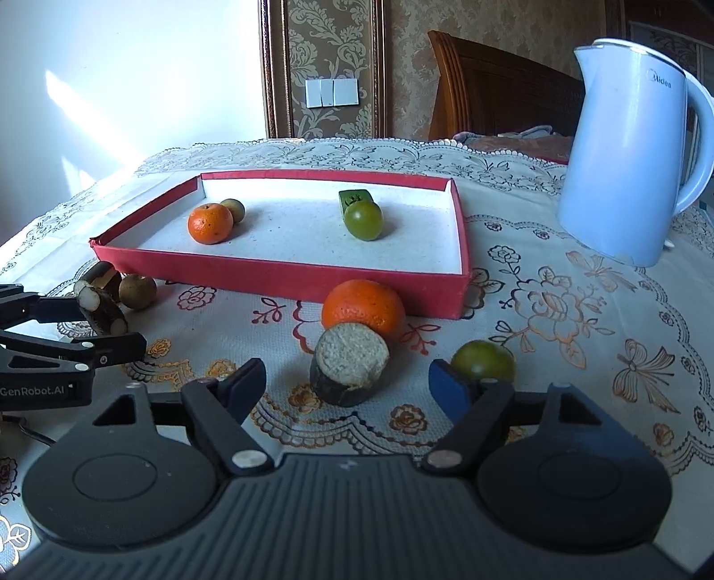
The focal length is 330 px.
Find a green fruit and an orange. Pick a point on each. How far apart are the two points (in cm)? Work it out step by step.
Green fruit: at (363, 216), depth ≈ 26.3 cm
Orange: at (368, 303), depth ≈ 16.1 cm
Difference across the image ≈ 6.3 cm
Depth difference = 26.3 - 16.1 = 10.2 cm
Distance = √(difference across the image² + depth difference²) = √(6.3² + 10.2²) = 12.0 cm
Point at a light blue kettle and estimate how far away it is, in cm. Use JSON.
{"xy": [620, 196], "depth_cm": 23.7}
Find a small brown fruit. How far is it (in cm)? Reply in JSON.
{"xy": [137, 291], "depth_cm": 20.7}
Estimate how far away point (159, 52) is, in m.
0.647
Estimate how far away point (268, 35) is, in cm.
70.5
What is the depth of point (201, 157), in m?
0.612
